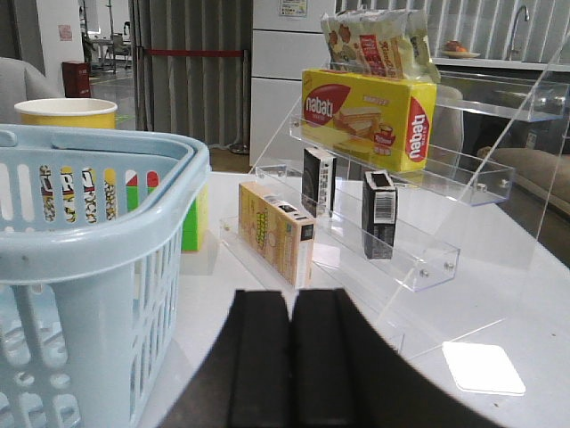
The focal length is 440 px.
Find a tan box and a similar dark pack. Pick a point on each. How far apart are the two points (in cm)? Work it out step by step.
Tan box: pixel (277, 232), depth ≈ 50.8 cm
Similar dark pack: pixel (318, 181), depth ≈ 49.9 cm
Difference in the image plane ≈ 7.5 cm
Depth difference = 50.8 − 49.9 = 0.9 cm
Total distance = √(difference in the image plane² + depth difference²) = √(7.5² + 0.9²) = 7.6 cm
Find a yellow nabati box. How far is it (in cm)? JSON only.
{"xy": [370, 111], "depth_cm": 48.2}
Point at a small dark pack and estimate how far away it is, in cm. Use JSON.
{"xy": [378, 215], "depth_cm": 42.3}
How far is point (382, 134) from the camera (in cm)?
47.2
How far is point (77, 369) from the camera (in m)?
0.236
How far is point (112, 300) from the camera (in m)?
0.223
